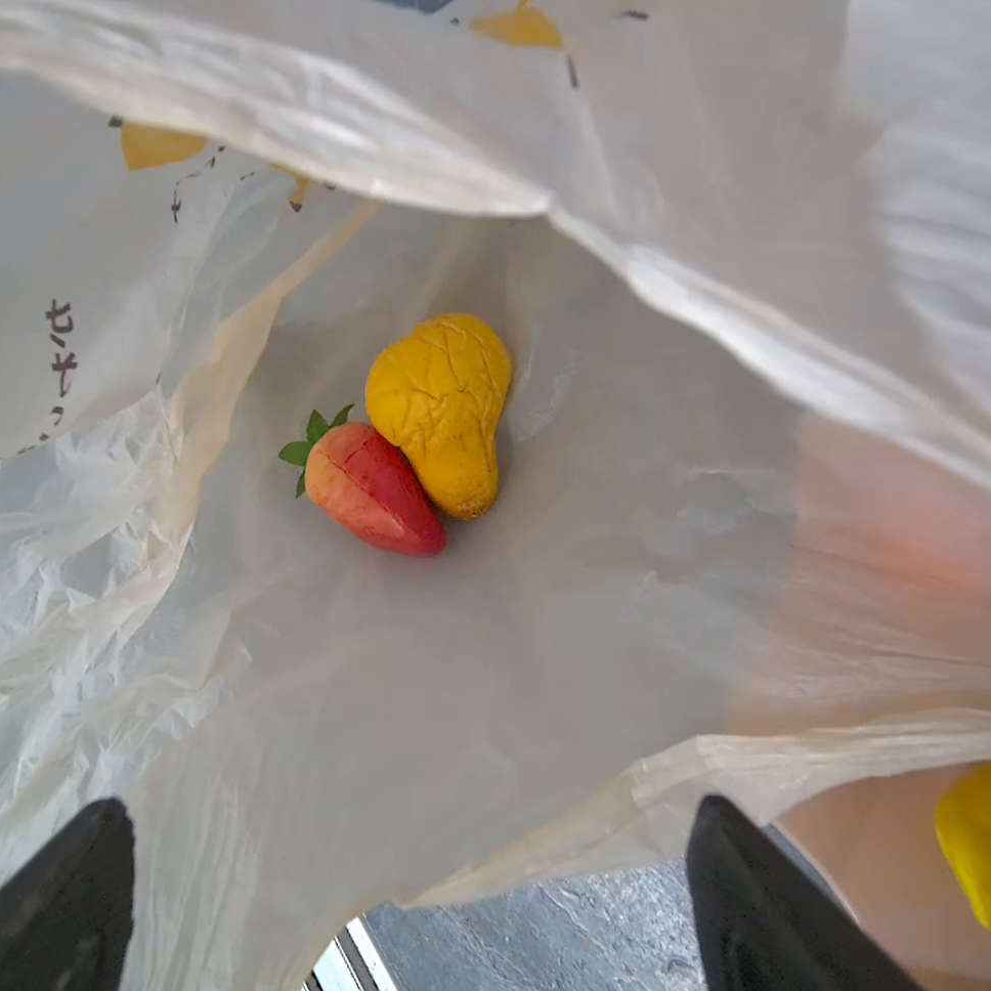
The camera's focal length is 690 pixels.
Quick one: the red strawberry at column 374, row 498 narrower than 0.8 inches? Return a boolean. false
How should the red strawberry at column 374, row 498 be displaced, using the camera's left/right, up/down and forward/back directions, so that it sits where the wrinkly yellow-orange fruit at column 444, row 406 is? 1.2 inches to the right, 1.5 inches up, 0.6 inches back
